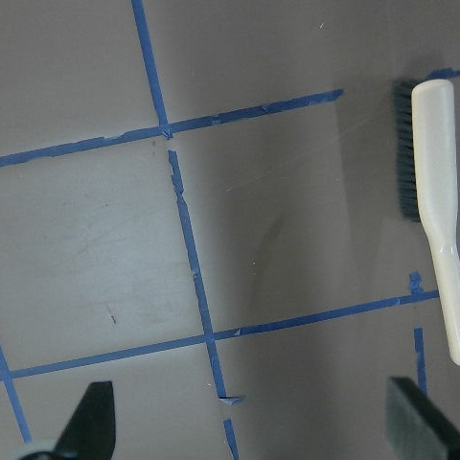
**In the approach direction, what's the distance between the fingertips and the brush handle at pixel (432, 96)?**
26.5 cm

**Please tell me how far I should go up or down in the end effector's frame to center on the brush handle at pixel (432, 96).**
15.5 cm up

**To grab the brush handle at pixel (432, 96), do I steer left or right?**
right

